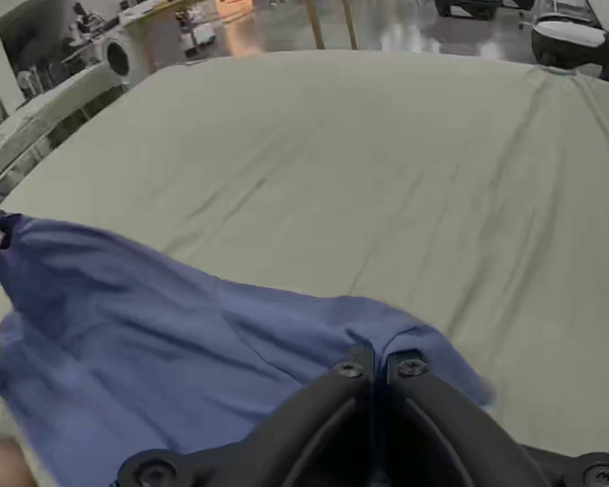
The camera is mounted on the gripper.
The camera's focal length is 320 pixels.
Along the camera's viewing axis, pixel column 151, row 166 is 59 cm out.
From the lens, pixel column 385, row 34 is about 247 cm away.
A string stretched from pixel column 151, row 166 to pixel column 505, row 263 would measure 63 cm.
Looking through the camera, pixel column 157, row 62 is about 235 cm away.
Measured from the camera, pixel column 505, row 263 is 27 cm away.
